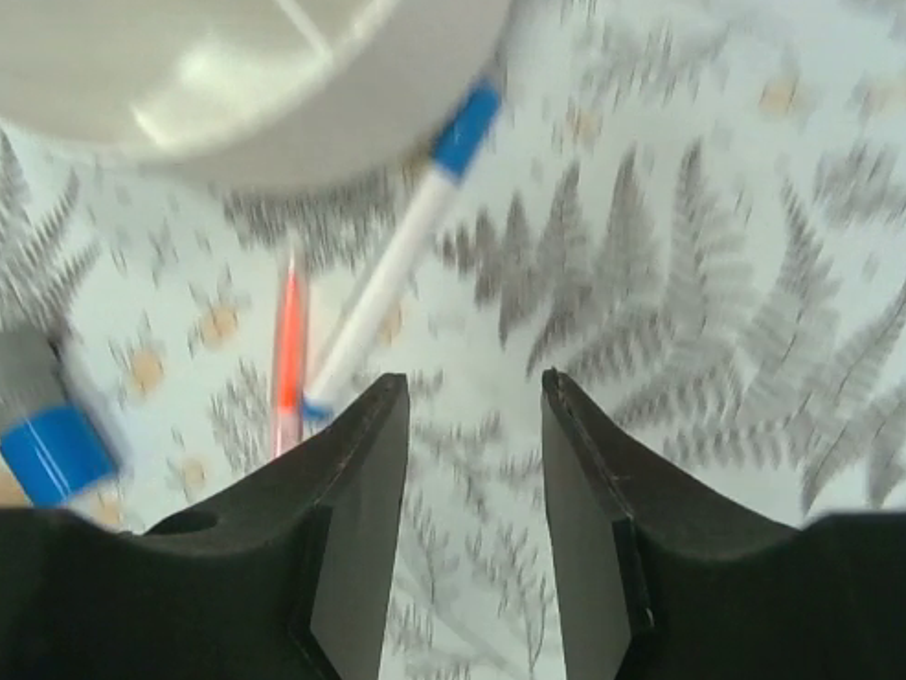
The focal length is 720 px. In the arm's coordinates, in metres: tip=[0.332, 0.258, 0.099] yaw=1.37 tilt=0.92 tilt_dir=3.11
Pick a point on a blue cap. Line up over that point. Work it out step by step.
Blue cap: at (52, 453)
Where the gripper would land: (534, 365)
Error right in the image: about -0.161 m
Error up in the image: about -0.032 m
Image right, in the arm's axes = (cos(yaw), sin(yaw)) = (cos(1.37), sin(1.37)) = (0.199, 0.980)
Image up, in the arm's axes = (-sin(yaw), cos(yaw)) = (-0.980, 0.199)
Move = error right * image right + error up * image up = -0.161 * (0.199, 0.980) + (-0.032) * (-0.980, 0.199) = (-0.001, -0.164) m
New position = tip + move = (0.332, 0.258) + (-0.001, -0.164) = (0.331, 0.094) m
Distance to move = sqrt((-0.001)^2 + (-0.164)^2) = 0.164 m
Lined up before the move (within 0.02 m)? 0.164 >= 0.02, so no
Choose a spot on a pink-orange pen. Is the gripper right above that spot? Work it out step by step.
Pink-orange pen: at (293, 298)
Where the gripper would land: (534, 365)
Error right in the image: about -0.081 m
Error up in the image: about 0.021 m
Image right, in the arm's axes = (cos(yaw), sin(yaw)) = (cos(1.37), sin(1.37)) = (0.199, 0.980)
Image up, in the arm's axes = (-sin(yaw), cos(yaw)) = (-0.980, 0.199)
Move = error right * image right + error up * image up = -0.081 * (0.199, 0.980) + 0.021 * (-0.980, 0.199) = (-0.037, -0.075) m
New position = tip + move = (0.332, 0.258) + (-0.037, -0.075) = (0.295, 0.183) m
Distance to move = sqrt((-0.037)^2 + (-0.075)^2) = 0.084 m
Lined up (within 0.02 m)? 0.084 >= 0.02, so no
